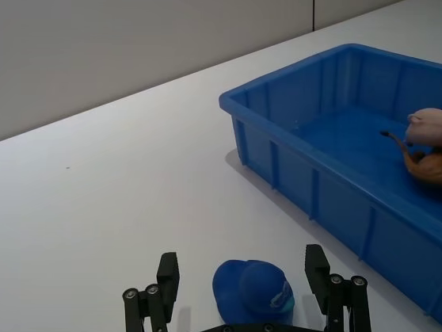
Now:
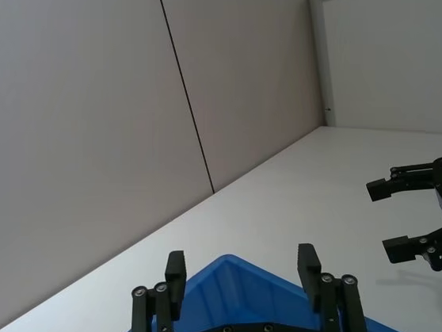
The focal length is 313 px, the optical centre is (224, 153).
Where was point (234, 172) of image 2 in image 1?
[338, 14]
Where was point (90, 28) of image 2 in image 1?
out of view
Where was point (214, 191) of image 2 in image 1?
[313, 29]
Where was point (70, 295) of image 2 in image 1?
[171, 86]
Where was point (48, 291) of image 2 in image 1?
[153, 78]
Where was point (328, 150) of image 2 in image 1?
out of view
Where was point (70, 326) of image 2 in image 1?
[176, 103]
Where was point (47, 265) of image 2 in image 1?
[154, 53]
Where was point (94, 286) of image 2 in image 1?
[194, 82]
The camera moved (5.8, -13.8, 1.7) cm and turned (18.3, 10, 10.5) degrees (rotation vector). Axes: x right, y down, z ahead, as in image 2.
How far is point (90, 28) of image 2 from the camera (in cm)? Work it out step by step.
Match in image 1: out of view, so can't triangulate
Depth ≈ 47.0 cm
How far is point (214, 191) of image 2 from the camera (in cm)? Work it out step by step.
Match in image 1: (313, 29)
Lens distortion: small
Without the rotation = (313, 29) rotated by (-18.3, -10, -10.5) degrees = (239, 129)
Parallax in y = 129 - 191 = -62 px
Pixels from centre = 129 - 153 = -24 px
Depth = (focal length * move down - pixels from centre * move ahead) / parallax = (313 * (-13.8) - (-24) * 1.7) / (-62) = (-4319.4 - (-40.8)) / (-62) = -4278.6 / (-62) = 69.0 cm
